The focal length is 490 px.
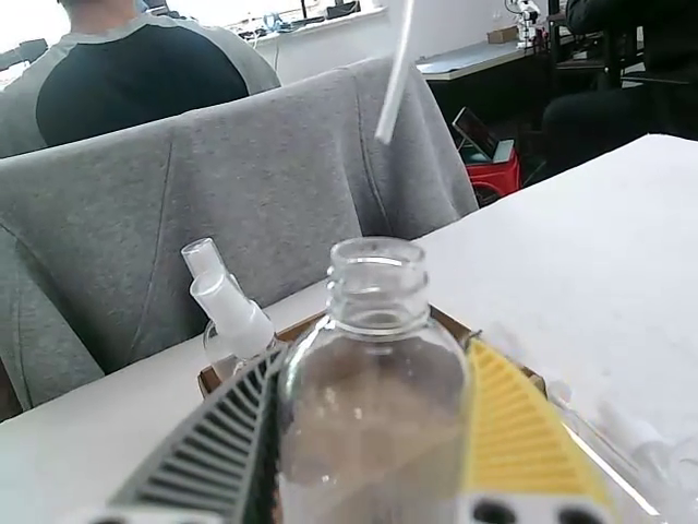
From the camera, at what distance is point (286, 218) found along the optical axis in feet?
1.636

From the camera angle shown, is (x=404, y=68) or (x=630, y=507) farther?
(x=404, y=68)

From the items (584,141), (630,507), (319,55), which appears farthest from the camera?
(319,55)

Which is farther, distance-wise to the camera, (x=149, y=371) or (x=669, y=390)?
(x=149, y=371)

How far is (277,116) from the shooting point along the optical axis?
47.5 cm

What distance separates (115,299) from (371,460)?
449 millimetres

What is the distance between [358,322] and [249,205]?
15.78 inches

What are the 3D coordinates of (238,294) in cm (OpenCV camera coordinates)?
(-5.1, 1.4, 22.5)

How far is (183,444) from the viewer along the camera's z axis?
84 millimetres

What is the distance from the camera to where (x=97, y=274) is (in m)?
0.463

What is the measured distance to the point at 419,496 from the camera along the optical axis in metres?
0.094

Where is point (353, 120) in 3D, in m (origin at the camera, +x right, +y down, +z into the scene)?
(0.004, -0.156, 0.538)

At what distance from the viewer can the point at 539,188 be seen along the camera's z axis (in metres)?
0.588

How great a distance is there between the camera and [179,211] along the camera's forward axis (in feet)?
1.506

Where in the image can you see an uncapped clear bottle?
(374, 328)

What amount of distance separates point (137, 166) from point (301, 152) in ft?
0.501

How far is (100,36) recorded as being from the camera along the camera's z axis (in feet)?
2.350

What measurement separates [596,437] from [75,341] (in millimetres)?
449
